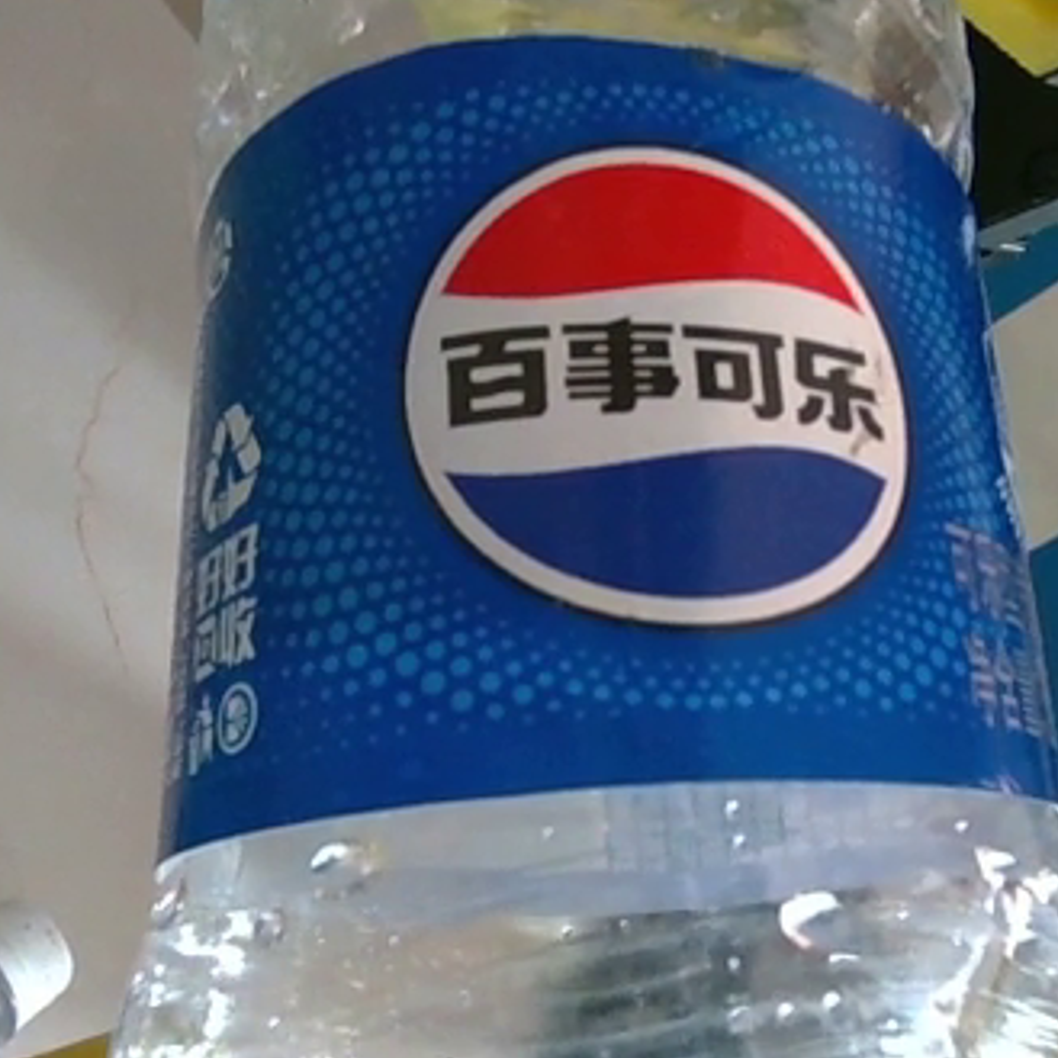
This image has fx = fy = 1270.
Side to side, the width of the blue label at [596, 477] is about 52 millimeters.
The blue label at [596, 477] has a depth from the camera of 68 millimeters.
